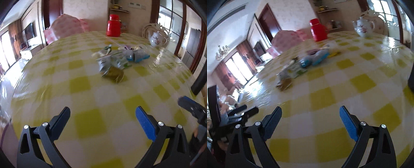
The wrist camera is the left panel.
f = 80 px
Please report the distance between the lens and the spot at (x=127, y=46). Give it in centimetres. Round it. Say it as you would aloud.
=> thirty-three centimetres
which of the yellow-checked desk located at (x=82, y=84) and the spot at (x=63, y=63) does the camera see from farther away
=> the spot at (x=63, y=63)
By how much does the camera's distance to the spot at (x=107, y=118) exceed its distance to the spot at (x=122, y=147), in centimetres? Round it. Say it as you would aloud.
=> four centimetres
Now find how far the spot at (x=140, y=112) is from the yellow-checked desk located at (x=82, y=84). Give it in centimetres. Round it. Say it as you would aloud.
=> sixteen centimetres
